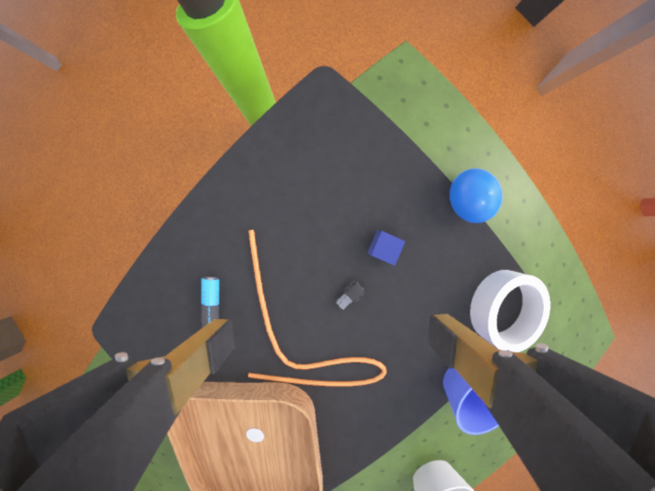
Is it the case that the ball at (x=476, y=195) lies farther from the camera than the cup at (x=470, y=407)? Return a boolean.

False

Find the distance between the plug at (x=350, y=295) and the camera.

34 centimeters.

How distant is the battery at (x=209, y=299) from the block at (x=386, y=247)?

21 centimeters.

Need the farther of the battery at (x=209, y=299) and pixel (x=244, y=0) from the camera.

Pixel (x=244, y=0).

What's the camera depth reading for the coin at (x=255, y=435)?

36 centimeters.

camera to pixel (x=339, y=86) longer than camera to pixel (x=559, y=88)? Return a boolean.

False

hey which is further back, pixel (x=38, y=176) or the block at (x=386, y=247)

Pixel (x=38, y=176).

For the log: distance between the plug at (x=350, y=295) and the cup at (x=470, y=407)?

23 centimeters.

